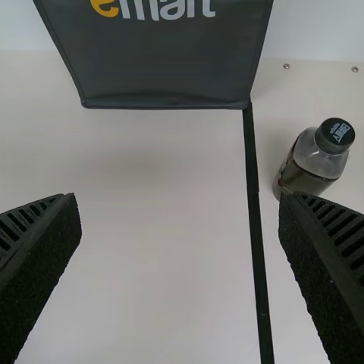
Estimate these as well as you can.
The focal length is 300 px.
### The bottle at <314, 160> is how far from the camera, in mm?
339

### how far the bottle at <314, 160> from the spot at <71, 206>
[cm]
30.2

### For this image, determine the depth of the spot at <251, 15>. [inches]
14.4

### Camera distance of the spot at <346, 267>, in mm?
72

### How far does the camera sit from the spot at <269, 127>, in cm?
51.5

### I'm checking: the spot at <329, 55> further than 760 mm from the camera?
no

